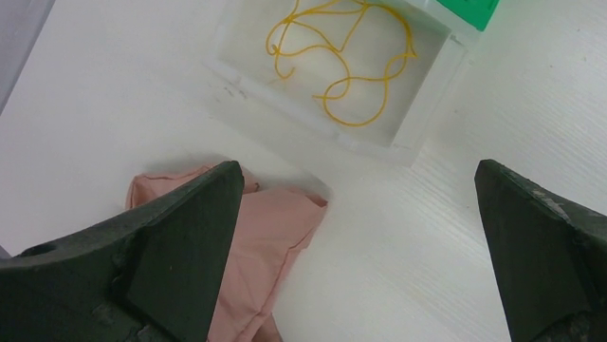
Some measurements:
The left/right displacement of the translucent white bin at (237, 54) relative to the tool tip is 0.103m to the left.
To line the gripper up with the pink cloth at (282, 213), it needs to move 0.067m to the left.
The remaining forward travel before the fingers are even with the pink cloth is 0.077m.
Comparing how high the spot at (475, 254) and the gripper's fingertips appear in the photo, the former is lower.
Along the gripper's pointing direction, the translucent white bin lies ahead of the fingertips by 0.180m.
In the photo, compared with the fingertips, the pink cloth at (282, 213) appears lower.
